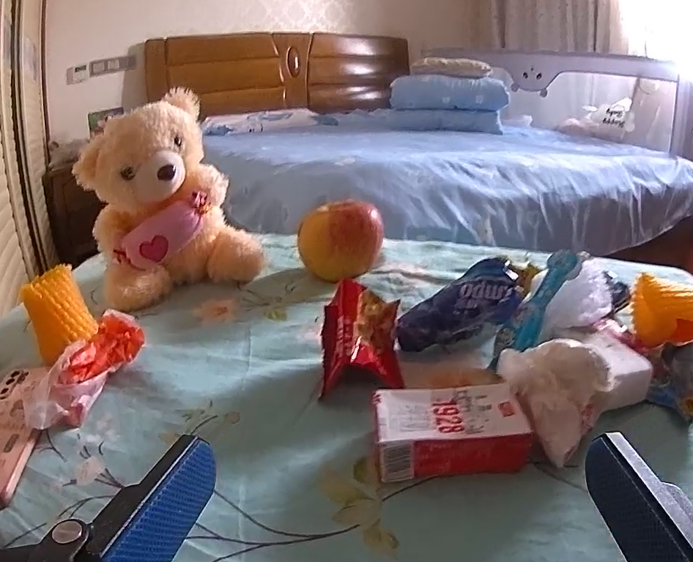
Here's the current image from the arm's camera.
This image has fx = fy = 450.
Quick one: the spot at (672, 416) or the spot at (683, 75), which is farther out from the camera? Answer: the spot at (683, 75)
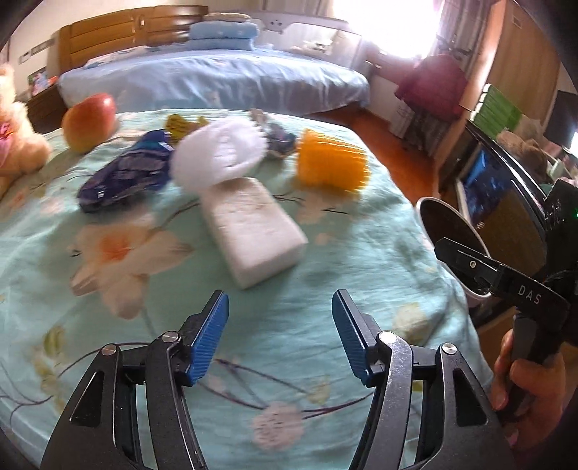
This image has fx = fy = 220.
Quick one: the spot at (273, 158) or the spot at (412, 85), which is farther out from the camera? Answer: the spot at (412, 85)
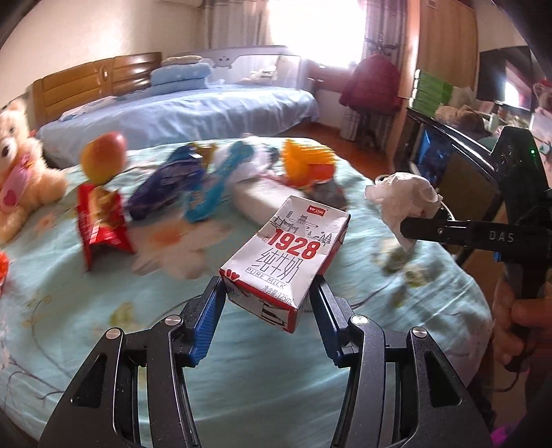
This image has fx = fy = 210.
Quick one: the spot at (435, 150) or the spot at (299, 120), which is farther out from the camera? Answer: the spot at (299, 120)
